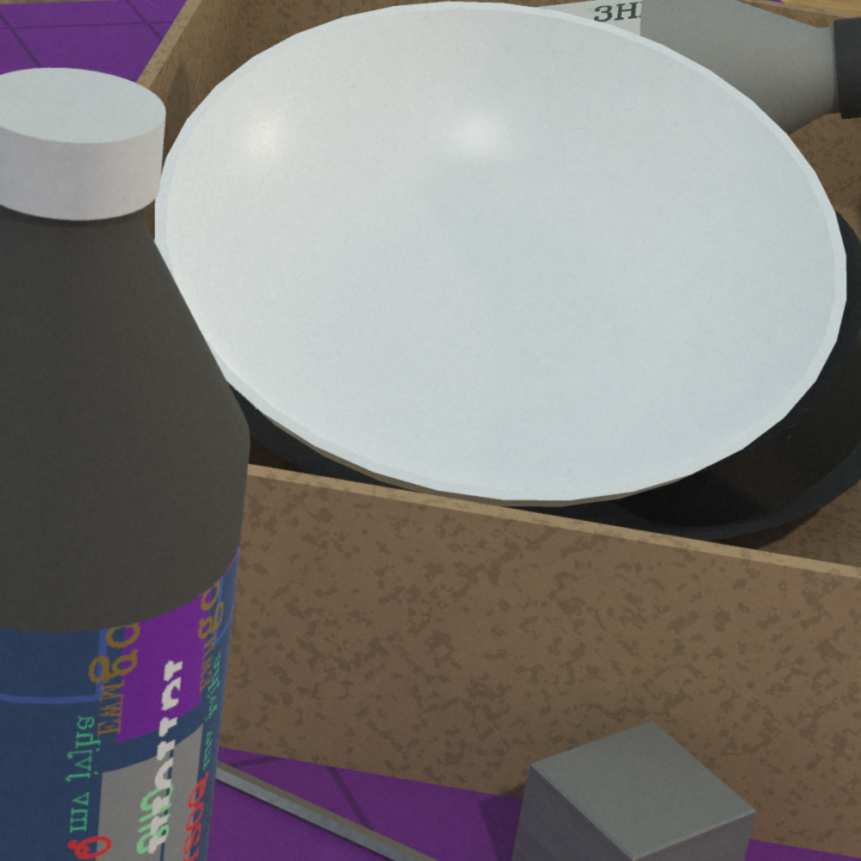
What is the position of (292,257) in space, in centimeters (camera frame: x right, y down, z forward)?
(-3.8, -4.7, 62.7)

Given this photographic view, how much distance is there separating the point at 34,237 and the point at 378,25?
0.300 meters

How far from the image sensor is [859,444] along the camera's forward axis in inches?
25.76

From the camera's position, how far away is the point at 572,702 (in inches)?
20.60

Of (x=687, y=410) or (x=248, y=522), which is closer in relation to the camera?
(x=248, y=522)

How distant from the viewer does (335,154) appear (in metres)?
0.645

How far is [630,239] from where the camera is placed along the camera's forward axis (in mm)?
647

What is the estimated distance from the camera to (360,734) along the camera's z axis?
1.753 ft

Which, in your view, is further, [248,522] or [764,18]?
[764,18]

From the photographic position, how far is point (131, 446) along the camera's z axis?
0.370 m

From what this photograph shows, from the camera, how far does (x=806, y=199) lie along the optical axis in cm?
61.9

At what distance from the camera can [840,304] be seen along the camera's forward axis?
0.591m

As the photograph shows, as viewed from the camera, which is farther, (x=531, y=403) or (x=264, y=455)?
(x=264, y=455)

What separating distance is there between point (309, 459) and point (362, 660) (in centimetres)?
10.2

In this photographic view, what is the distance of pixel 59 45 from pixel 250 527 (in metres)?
0.444

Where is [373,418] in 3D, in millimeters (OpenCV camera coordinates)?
(-15, -3, 598)

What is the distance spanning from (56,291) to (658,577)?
0.186 meters
